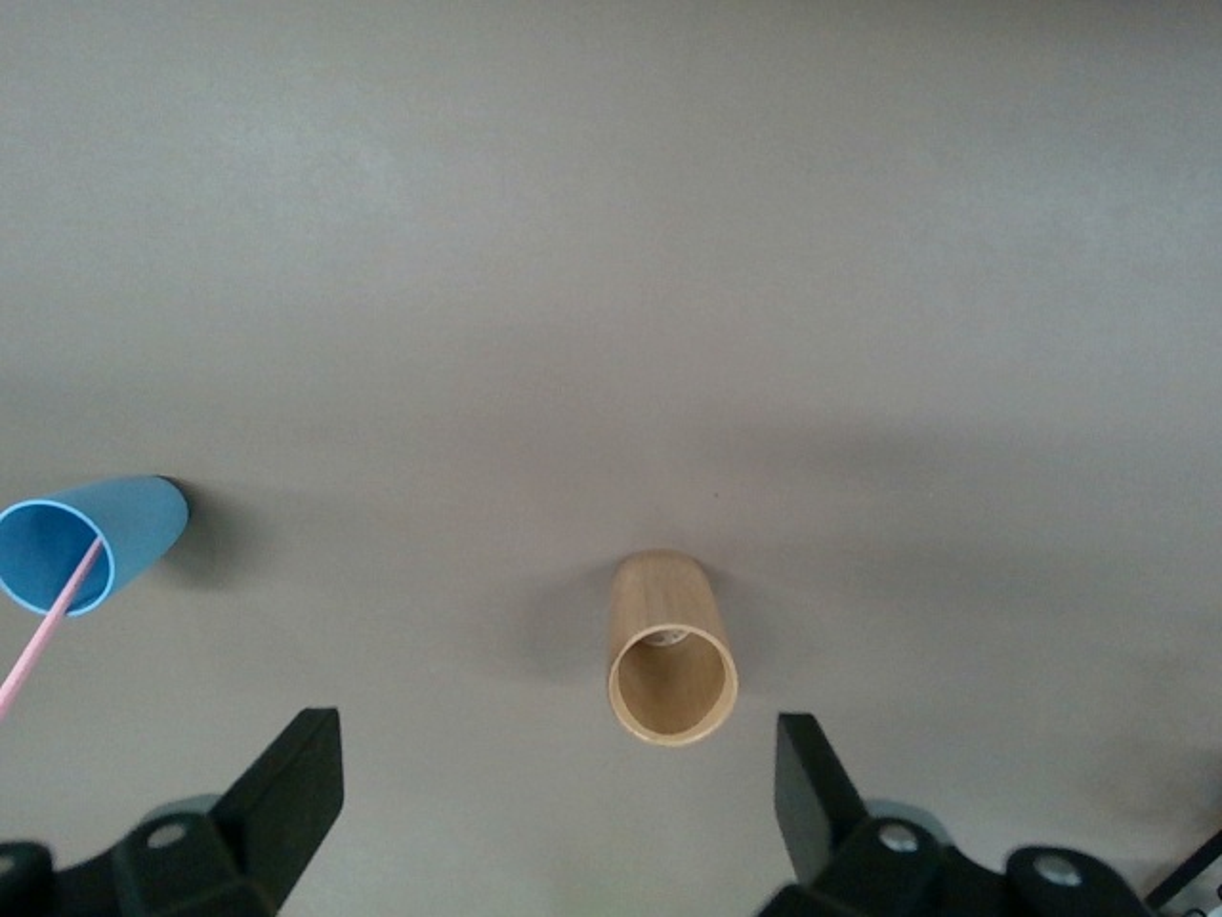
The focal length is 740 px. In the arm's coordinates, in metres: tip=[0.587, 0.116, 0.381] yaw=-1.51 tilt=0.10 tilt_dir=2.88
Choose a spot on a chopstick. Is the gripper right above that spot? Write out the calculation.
Chopstick: at (41, 639)
Spot straight below the gripper: (612, 430)
Offset right in the picture ≈ -0.350 m
Offset up in the picture ≈ -0.104 m
Picture right, in the arm's axes = (cos(yaw), sin(yaw)) = (cos(-1.51), sin(-1.51)) = (0.061, -0.998)
Picture up, in the arm's axes = (-sin(yaw), cos(yaw)) = (0.998, 0.061)
Move = offset right × picture right + offset up × picture up = -0.350 × (0.061, -0.998) + (-0.104) × (0.998, 0.061) = (-0.125, 0.343) m
Target = tip + move = (0.587, 0.116) + (-0.125, 0.343) = (0.462, 0.459) m
Length of the move = √((-0.125)² + 0.343²) = 0.365 m
Lined up (within 0.02 m)? 0.365 ≥ 0.02, so no
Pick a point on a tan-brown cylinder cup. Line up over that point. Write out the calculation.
Tan-brown cylinder cup: at (671, 656)
Spot straight below the gripper: (612, 430)
Offset right in the picture ≈ 0.042 m
Offset up in the picture ≈ -0.168 m
Picture right, in the arm's axes = (cos(yaw), sin(yaw)) = (cos(-1.51), sin(-1.51)) = (0.061, -0.998)
Picture up, in the arm's axes = (-sin(yaw), cos(yaw)) = (0.998, 0.061)
Move = offset right × picture right + offset up × picture up = 0.042 × (0.061, -0.998) + (-0.168) × (0.998, 0.061) = (-0.165, -0.052) m
Target = tip + move = (0.587, 0.116) + (-0.165, -0.052) = (0.422, 0.064) m
Length of the move = √((-0.165)² + (-0.052)²) = 0.173 m
Lined up to begin with (within 0.02 m)? 0.173 ≥ 0.02, so no
